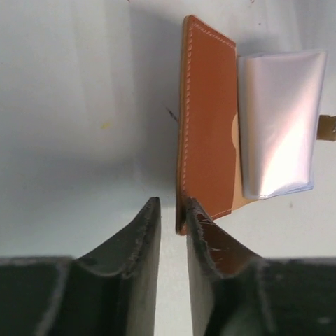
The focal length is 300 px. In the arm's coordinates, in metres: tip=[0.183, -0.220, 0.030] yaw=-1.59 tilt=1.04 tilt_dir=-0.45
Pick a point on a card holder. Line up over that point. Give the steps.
Card holder: pixel (210, 119)
Spot straight below the gripper: (147, 201)
Offset right in the image ~ 0.027 m
Offset up in the image ~ 0.047 m
Image right, in the arm's axes = (cos(yaw), sin(yaw)) = (cos(-1.59), sin(-1.59)) = (-0.019, -1.000)
Image up, in the arm's axes = (-sin(yaw), cos(yaw)) = (1.000, -0.019)
Move = offset right * image right + offset up * image up = 0.027 * (-0.019, -1.000) + 0.047 * (1.000, -0.019) = (0.046, -0.028) m
Target = tip + move = (0.183, -0.220) + (0.046, -0.028) = (0.229, -0.248) m
Distance to move = sqrt(0.046**2 + (-0.028)**2) = 0.054 m
Already lined up (within 0.02 m)? 0.054 >= 0.02, so no
